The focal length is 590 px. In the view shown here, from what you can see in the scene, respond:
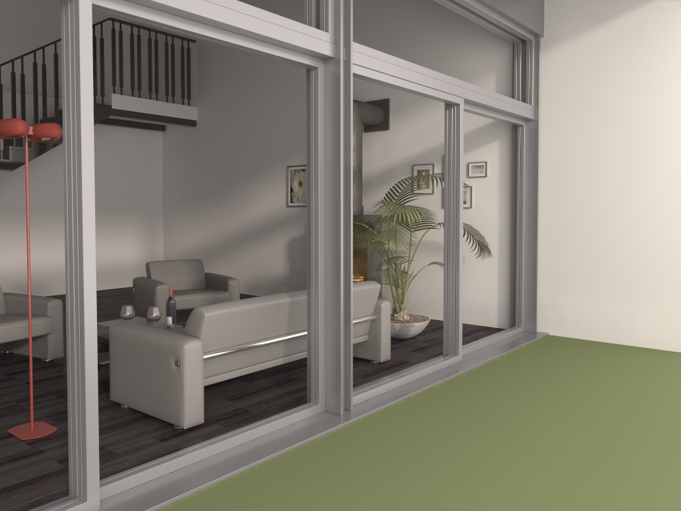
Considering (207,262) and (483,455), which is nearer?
(483,455)

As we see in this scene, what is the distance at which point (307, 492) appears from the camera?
2.69 m

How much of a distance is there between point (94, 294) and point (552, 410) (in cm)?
289

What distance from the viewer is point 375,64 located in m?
3.92

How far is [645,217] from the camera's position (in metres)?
5.51

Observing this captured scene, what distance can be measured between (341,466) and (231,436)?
0.62 metres

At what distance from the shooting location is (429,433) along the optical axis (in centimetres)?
341

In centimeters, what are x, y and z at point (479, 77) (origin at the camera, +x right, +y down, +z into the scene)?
(154, -172, 653)

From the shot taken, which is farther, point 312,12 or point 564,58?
point 564,58

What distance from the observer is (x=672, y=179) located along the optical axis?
211 inches

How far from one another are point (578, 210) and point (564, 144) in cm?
69

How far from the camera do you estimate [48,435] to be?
338cm

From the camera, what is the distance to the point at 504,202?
6.39m

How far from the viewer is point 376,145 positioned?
744cm

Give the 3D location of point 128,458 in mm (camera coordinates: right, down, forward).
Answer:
(-1104, 1174, 3072)

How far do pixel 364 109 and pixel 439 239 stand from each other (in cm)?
178

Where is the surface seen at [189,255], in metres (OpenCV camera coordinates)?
(-2.57, 0.39, 10.00)

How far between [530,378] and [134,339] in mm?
2904

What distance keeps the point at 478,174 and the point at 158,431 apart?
444cm

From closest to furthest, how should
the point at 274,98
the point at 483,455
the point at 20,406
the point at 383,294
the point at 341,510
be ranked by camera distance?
the point at 341,510
the point at 483,455
the point at 20,406
the point at 383,294
the point at 274,98

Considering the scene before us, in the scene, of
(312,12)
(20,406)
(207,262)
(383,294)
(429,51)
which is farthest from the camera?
(207,262)

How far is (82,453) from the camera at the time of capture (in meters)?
2.46
